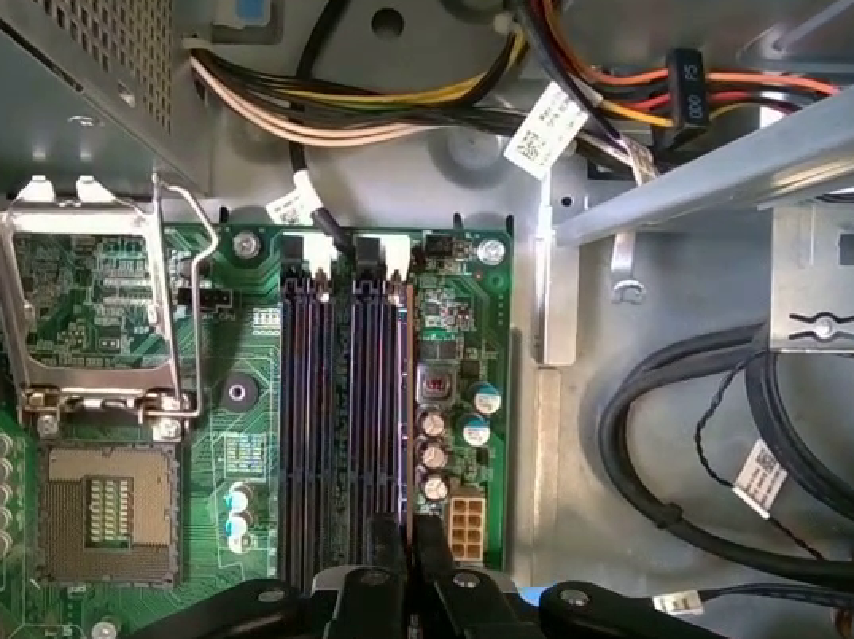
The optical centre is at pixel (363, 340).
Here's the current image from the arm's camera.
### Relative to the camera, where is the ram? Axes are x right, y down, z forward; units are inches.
[0.5, 0.9, 6.7]

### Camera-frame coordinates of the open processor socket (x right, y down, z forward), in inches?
[-3.0, 1.9, 7.3]

